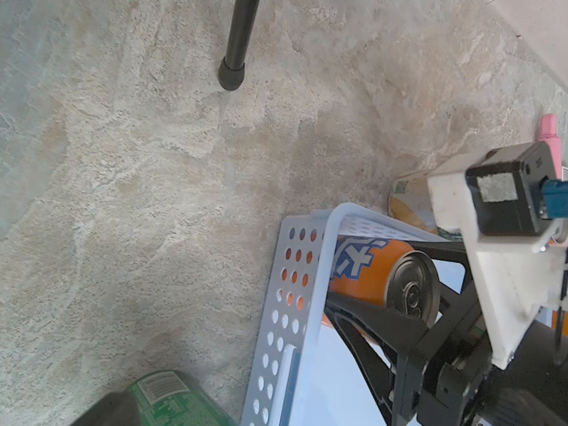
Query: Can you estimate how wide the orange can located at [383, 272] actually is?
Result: 0.041 m.
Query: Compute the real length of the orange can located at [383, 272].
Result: 0.071 m.
